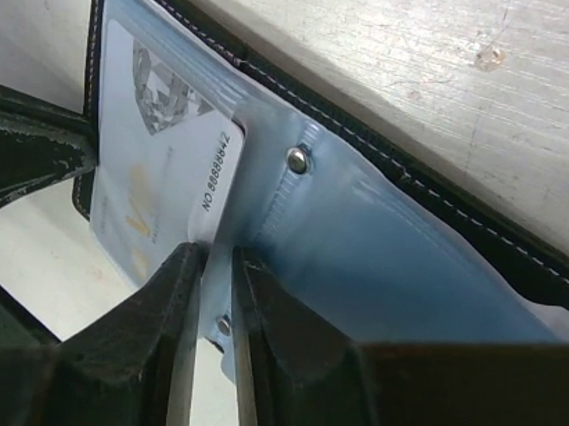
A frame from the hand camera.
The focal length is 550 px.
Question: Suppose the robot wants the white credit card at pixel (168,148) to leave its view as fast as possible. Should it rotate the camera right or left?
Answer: right

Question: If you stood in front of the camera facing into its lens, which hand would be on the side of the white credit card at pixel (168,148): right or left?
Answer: right

